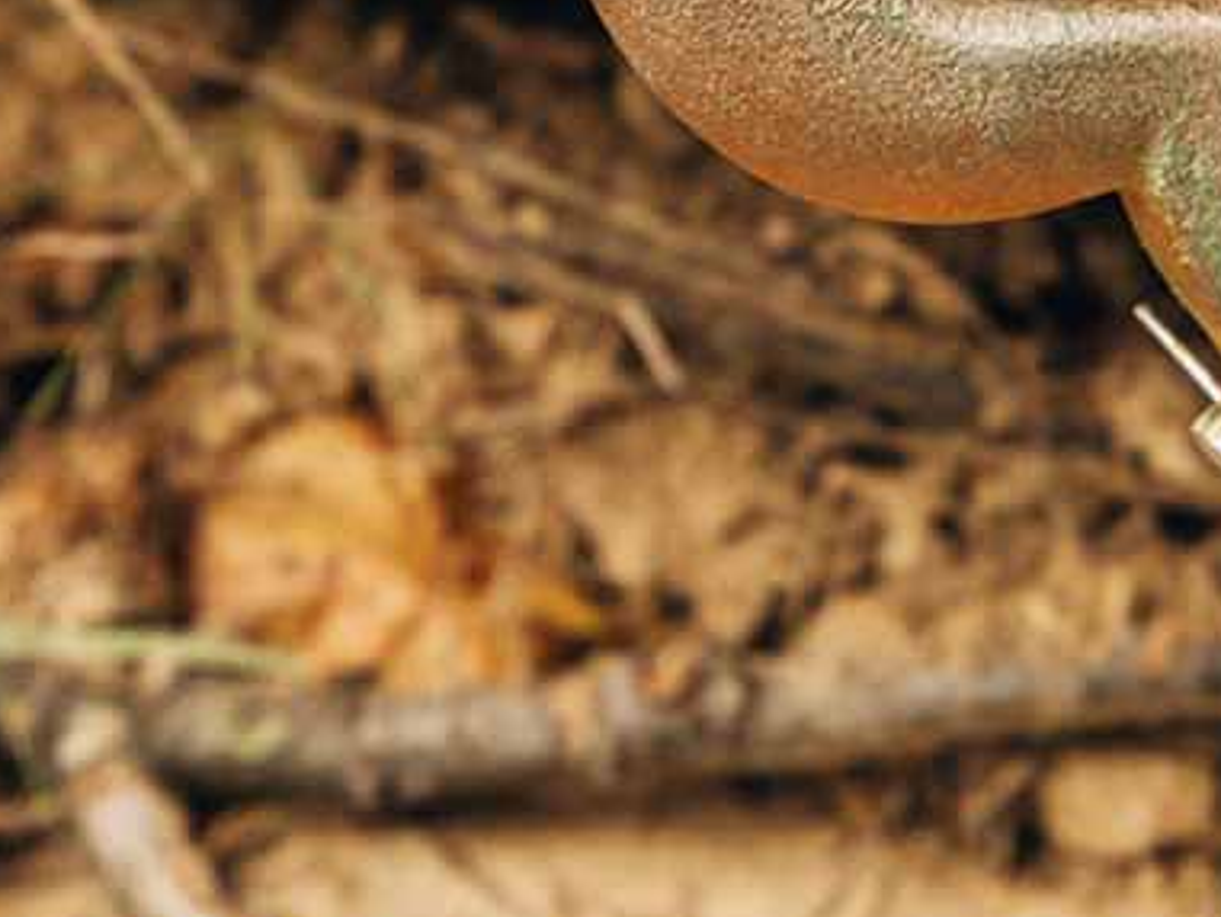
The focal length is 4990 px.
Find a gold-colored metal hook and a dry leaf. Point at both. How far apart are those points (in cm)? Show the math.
Gold-colored metal hook: at (985, 49), depth ≈ 44.1 cm
Dry leaf: at (370, 565), depth ≈ 55.1 cm
Gap in the image plane ≈ 9.4 cm
Depth gap = 55.1 - 44.1 = 11.0 cm
Straight-line distance = sqrt(gap in the image plane^2 + depth gap^2) = sqrt(9.4^2 + 11.0^2) = 14.5 cm
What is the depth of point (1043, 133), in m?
0.443
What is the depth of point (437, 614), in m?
0.546
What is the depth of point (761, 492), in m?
0.557
